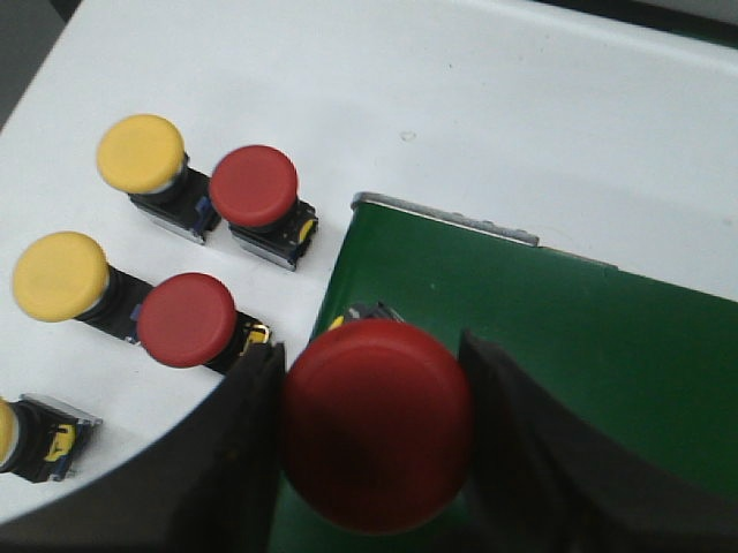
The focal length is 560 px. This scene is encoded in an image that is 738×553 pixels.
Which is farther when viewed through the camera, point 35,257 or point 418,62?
point 418,62

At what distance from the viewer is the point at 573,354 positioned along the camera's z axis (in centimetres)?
22.1

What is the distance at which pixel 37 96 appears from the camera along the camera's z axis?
1.138ft

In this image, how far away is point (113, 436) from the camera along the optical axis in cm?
28.1

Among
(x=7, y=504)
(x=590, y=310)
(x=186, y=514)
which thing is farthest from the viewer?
(x=7, y=504)

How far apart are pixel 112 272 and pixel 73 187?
4.07 inches

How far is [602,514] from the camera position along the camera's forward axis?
64 mm

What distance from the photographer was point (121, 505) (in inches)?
2.55

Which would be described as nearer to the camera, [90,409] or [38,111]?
[90,409]

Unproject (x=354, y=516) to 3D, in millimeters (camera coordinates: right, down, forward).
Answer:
(-3, 48, 102)

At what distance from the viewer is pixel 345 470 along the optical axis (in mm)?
102

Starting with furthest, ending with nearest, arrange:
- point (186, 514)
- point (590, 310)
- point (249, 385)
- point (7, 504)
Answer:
point (7, 504), point (590, 310), point (249, 385), point (186, 514)

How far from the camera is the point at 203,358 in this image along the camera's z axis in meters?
0.220

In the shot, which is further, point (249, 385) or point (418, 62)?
point (418, 62)

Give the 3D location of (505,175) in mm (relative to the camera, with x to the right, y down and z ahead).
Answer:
(77, -43, 321)

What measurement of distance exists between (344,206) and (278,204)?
0.082m

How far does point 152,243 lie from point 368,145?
0.436ft

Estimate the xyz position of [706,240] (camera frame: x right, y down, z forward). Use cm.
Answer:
(18.1, -0.6, 30.6)

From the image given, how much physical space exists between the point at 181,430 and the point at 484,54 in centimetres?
31.8

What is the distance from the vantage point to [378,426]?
4.04 inches

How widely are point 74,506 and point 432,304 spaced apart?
174 millimetres

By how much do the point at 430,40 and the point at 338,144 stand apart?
9.1cm

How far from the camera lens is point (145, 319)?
0.224 metres
